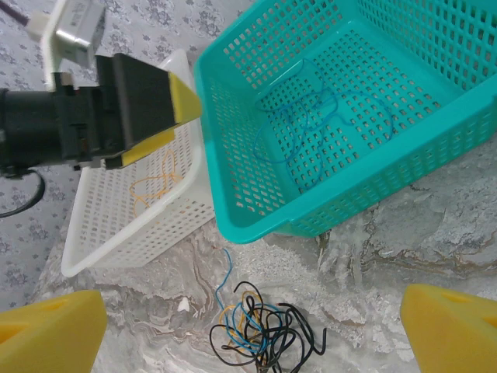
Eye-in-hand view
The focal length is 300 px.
the white basket at [178, 215] lateral offset from the gripper axis (cm; positive means right): -8.5
tool-frame up/down offset to the teal basket at [422, 56] (cm; use signs: + is up): 6.1
the white basket at [178, 215] forward distance from tips along the gripper's pointing direction (cm): 24.5
TCP to the teal basket at [422, 56] along tool axis (cm): 27.8
